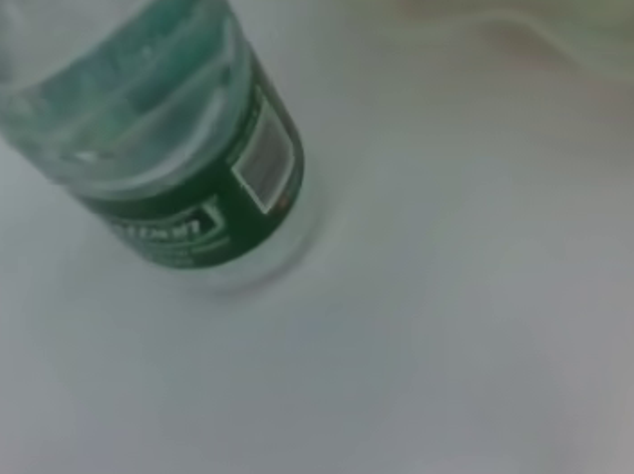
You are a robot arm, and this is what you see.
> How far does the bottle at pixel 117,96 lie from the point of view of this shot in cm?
approximately 22.0 centimetres
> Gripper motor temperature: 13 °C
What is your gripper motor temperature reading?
13 °C
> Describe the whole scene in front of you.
A clear plastic bottle with a dark green label appears at the upper left, tilted and cut off by the edge of the view, against a plain pale grey surface. Something pale and blurry with a wavy edge shows at the upper right. The rest of the surface is empty, and the whole picture is rather soft.
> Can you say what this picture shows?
It shows a blurry view of a clear bottle with a green label on a pale grey surface, with a pale, wavy-edged item at the upper right.
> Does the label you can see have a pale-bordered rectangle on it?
Yes, it does.
